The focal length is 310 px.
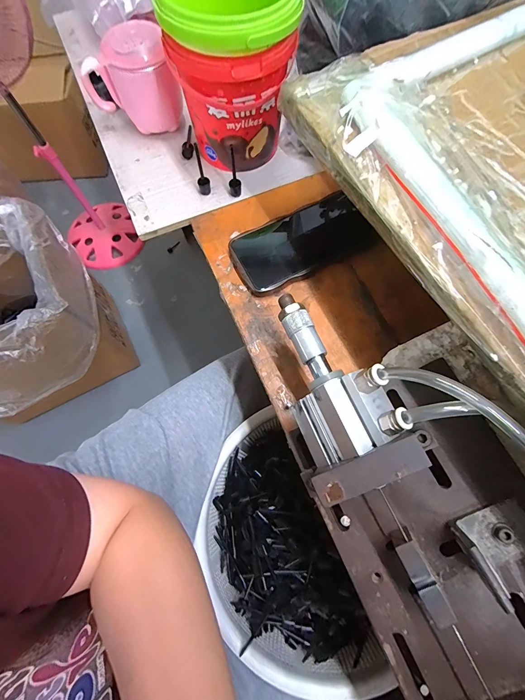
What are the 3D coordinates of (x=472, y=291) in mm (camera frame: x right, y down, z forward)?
(125, -35, 186)

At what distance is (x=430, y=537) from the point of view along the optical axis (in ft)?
0.767

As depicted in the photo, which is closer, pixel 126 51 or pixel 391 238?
pixel 391 238

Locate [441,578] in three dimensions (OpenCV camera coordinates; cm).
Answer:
(12.9, 16.5, 22.6)

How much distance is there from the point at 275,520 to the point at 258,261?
0.330 m

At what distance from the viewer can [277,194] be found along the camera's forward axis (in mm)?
392

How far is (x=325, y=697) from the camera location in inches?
14.89

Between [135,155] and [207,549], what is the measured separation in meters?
0.547

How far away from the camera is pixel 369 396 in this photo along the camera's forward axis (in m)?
0.216

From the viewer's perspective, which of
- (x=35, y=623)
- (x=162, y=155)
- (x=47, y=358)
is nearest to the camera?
(x=35, y=623)

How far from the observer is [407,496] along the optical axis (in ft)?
0.800

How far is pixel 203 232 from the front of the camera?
37.4 cm

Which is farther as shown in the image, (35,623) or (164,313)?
(164,313)

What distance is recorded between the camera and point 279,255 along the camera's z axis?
344 mm

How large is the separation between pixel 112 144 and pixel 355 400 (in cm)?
46.6

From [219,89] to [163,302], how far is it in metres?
0.918

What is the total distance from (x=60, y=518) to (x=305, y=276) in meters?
0.294

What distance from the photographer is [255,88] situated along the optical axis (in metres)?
0.312

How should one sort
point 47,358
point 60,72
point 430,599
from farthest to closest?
point 60,72 > point 47,358 > point 430,599

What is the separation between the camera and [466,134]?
0.763ft

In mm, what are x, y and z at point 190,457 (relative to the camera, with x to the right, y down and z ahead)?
(-99, 148, 431)

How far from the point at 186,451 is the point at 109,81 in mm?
475

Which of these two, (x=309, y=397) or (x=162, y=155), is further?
(x=162, y=155)
